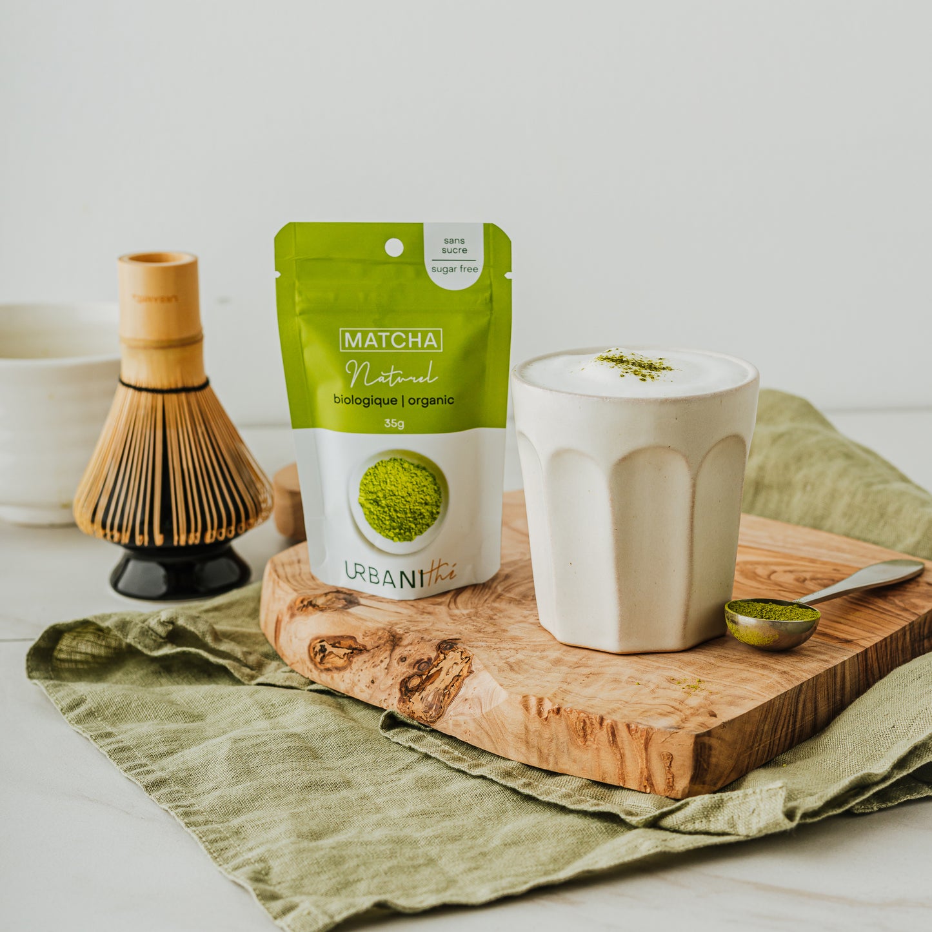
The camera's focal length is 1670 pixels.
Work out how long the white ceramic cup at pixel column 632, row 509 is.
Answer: 10.3 centimeters
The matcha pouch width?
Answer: 8.0 centimeters
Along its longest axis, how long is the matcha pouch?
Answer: 13.6 centimeters
